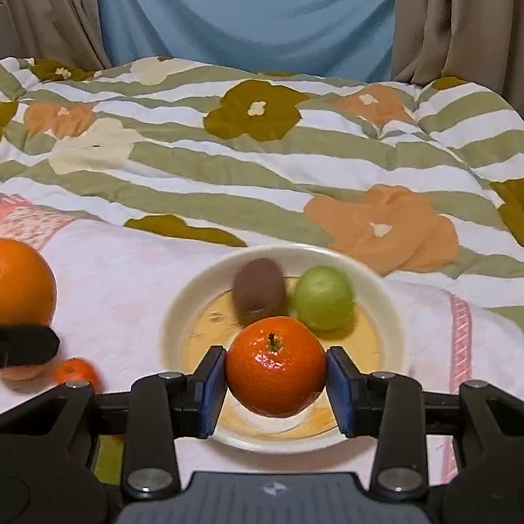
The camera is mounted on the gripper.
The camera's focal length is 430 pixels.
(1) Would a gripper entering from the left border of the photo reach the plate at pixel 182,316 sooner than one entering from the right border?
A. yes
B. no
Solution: A. yes
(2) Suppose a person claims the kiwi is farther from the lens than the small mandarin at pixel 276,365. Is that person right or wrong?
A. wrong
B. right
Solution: B. right
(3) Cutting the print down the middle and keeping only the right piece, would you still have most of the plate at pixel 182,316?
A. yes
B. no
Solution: B. no
